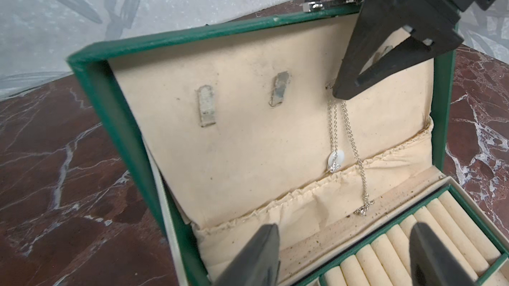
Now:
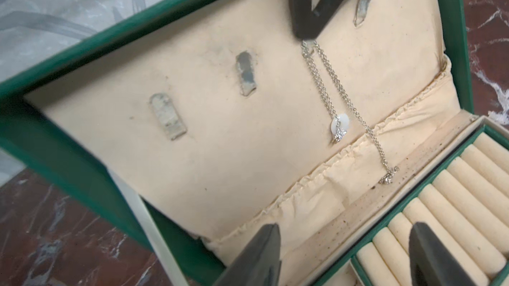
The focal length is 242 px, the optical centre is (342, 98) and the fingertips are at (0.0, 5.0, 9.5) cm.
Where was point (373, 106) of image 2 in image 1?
[366, 143]
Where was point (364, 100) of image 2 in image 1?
[360, 136]
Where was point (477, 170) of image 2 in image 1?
[438, 221]
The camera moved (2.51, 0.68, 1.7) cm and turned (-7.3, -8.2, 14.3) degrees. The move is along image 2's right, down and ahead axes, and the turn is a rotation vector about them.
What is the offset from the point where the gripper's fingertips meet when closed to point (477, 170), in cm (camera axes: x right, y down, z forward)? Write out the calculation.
In image 1: (438, 221)
Lens distortion: small, but non-square pixels can throw off triangulation
Estimated depth ≈ 19.3 cm
Right of the camera ≈ 10.8 cm
Down from the camera ≈ 5.3 cm
From the fingertips = (right, down, depth) − fingertips = (10.8, 5.3, 19.3) − (0.0, 5.0, 9.5) = (10.8, 0.3, 9.8) cm
If I closed now, would that point be between the fingertips? no
